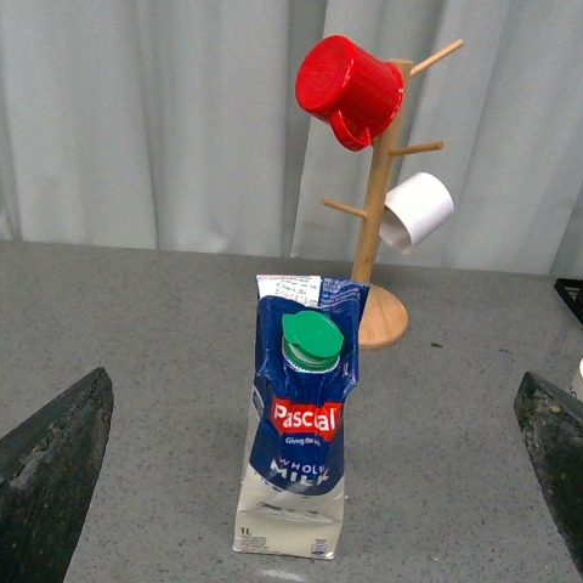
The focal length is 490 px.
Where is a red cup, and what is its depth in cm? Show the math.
Position in the image: (351, 90)
Edge pixels: (310, 52), (389, 124)
Span in pixels = √((389 − 310)² + (124 − 52)²) = 107 px
Real span ≈ 9.2 cm
Depth = focal length × real span ÷ span in pixels = 490 × 9.2 ÷ 107 = 42.1 cm
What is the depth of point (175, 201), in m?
0.688
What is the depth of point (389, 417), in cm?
47.0
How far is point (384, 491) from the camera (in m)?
0.401
